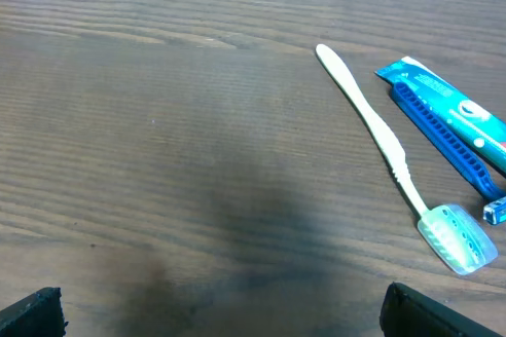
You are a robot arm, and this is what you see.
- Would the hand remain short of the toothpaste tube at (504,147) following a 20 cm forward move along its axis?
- nope
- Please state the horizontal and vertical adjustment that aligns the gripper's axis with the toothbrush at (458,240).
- right: 5.1 in, then down: 1.3 in
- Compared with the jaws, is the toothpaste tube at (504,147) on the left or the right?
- right
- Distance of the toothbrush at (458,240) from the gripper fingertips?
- 6.1 in
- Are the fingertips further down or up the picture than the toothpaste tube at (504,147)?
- down
